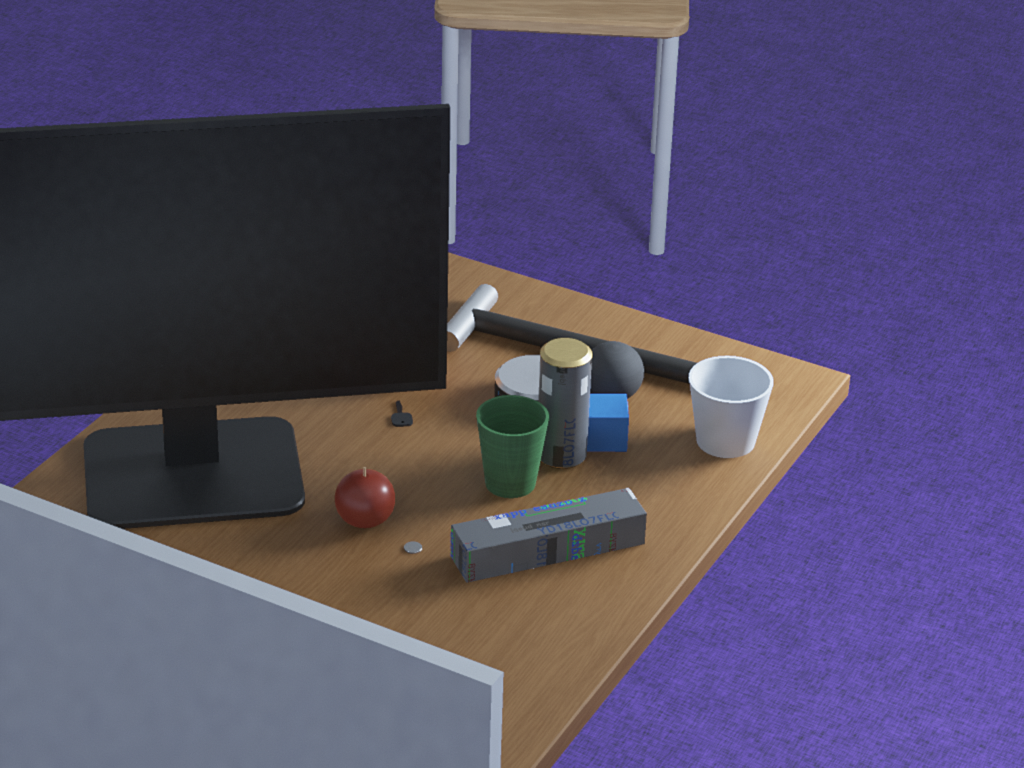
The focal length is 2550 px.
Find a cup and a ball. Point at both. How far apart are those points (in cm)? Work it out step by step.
Cup: at (511, 443), depth ≈ 256.6 cm
Ball: at (615, 369), depth ≈ 272.4 cm
Difference in the image plane ≈ 13.4 cm
Depth difference = 272.4 − 256.6 = 15.8 cm
Distance = √(difference in the image plane² + depth difference²) = √(13.4² + 15.8²) = 20.7 cm
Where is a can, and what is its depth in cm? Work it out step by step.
Position in the image: (565, 401)
Opposite edges: (560, 468), (566, 338)
Span in the image = √((566 − 560)² + (468 − 338)²) = 130 px
Real span ≈ 14.0 cm
Depth = focal length × real span / span in the image = 2550 × 14.0 / 130 = 274.6 cm
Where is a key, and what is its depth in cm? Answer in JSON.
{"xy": [401, 417], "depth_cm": 272.7}
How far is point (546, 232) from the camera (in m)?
4.67
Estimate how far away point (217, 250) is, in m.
2.49
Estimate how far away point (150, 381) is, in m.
2.56
